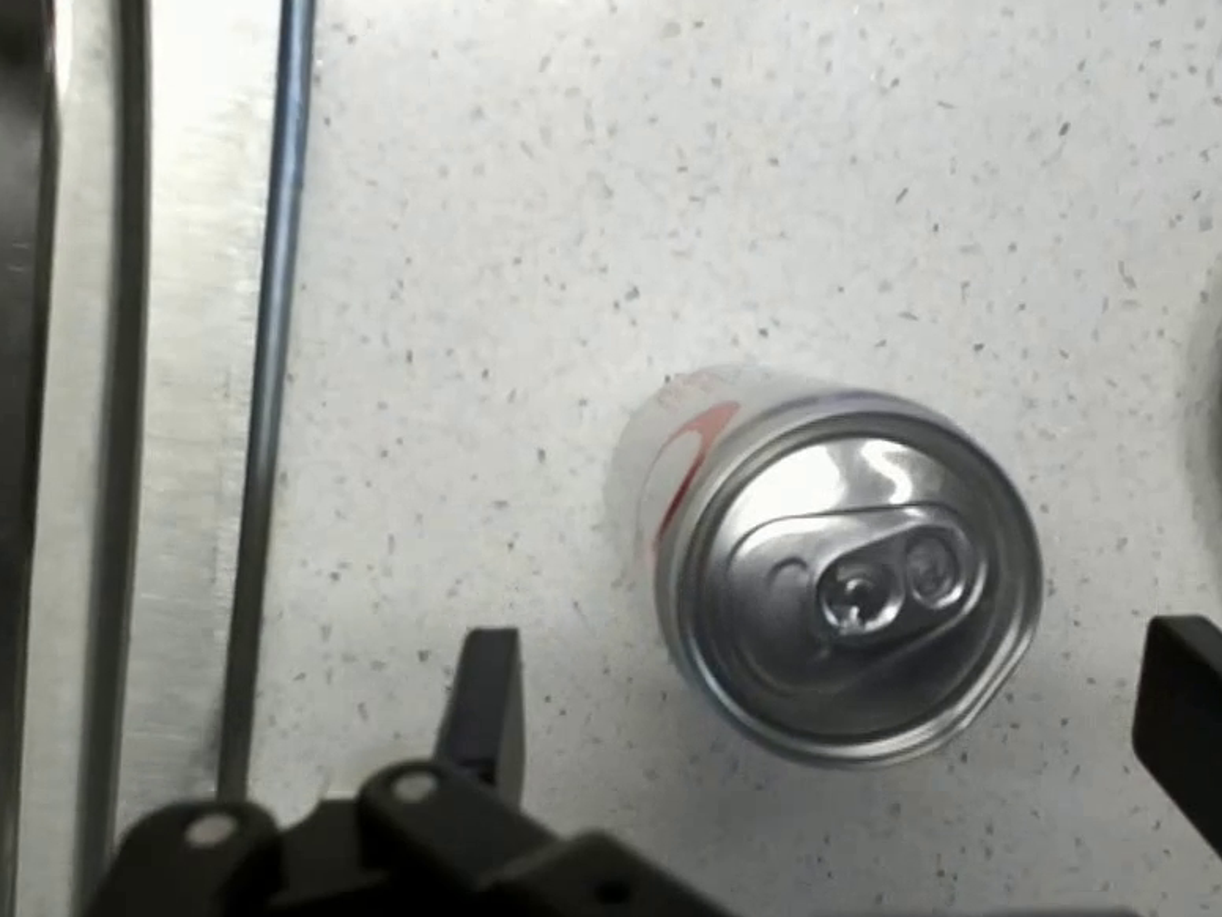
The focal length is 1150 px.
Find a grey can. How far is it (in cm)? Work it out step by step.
Position in the image: (818, 514)
Opposite edges: (689, 680), (949, 421)
Size in pixels = sqrt((949 - 689)**2 + (680 - 421)**2) = 367 px
Real size ~ 5.3 cm
Distance from the camera = focal length * real size / size in pixels = 1150 * 5.3 / 367 = 16.6 cm
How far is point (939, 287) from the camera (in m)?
0.26
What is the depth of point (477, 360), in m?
0.26
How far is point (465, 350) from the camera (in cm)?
25.6
